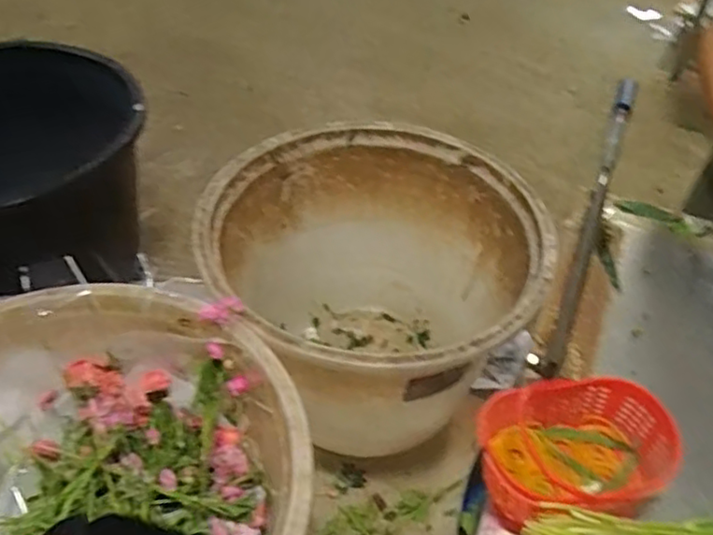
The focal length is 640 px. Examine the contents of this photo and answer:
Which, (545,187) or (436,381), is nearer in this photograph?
(436,381)

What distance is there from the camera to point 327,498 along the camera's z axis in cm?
148.8

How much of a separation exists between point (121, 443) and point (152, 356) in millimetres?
173

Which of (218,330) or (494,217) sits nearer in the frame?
(218,330)

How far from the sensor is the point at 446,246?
1721 mm

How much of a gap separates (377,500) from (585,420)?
2.804 feet

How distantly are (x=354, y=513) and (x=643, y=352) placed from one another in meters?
0.861

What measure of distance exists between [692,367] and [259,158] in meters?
1.005

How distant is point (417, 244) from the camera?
175.5 centimetres

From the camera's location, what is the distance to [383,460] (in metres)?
1.547

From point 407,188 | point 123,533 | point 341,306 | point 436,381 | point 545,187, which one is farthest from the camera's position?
point 545,187

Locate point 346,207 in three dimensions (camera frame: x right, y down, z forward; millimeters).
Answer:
(-28, -164, 1736)

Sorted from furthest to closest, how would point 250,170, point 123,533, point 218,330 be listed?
point 250,170
point 218,330
point 123,533

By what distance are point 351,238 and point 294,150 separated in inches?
13.87

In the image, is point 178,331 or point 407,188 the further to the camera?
point 407,188

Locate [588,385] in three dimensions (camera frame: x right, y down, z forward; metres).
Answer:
(0.262, 0.134, 0.717)

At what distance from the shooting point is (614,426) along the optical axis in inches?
29.29

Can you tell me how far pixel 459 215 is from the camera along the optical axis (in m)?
1.623

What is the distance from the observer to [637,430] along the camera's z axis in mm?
710

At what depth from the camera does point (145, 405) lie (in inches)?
48.89

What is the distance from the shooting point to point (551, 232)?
136.8 centimetres

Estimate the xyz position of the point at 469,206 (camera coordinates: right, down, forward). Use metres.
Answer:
(0.283, -0.153, 1.589)

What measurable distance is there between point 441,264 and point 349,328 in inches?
12.75
